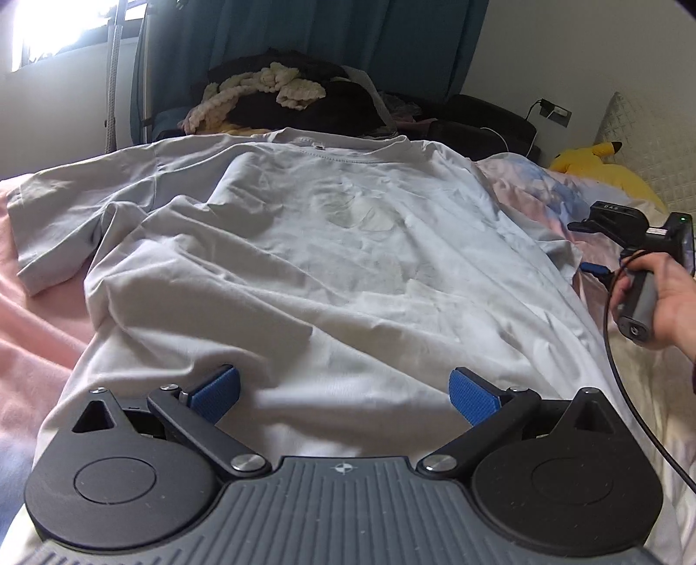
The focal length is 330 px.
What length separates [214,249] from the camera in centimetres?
21.5

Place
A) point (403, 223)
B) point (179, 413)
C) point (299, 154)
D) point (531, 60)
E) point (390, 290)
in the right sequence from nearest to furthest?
1. point (179, 413)
2. point (390, 290)
3. point (403, 223)
4. point (299, 154)
5. point (531, 60)

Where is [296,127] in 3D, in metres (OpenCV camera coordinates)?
(-0.149, -0.528, 0.952)

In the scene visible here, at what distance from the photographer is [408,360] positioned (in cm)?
17.4

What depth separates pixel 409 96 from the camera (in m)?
1.505

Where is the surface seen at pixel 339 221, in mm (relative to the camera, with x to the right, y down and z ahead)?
(-4, -69, 322)

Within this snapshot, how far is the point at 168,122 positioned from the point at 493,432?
1.266 metres

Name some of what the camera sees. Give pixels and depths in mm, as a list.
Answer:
- collar before teal curtains [304,34]: 1099 mm
- wall socket [555,113]: 1126 mm
- yellow plush toy [600,167]: 695 mm
- light grey T-shirt [313,243]: 282 mm

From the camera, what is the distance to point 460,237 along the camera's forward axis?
33.5 centimetres

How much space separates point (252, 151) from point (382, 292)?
0.797 feet

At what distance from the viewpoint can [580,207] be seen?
0.483m

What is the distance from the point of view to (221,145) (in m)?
0.341

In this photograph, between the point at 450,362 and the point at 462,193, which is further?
the point at 462,193

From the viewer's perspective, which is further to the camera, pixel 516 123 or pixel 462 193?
pixel 516 123

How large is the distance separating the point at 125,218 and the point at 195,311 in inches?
4.66

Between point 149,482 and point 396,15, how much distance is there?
5.834 feet

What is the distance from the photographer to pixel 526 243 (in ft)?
1.101

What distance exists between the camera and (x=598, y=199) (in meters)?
0.618
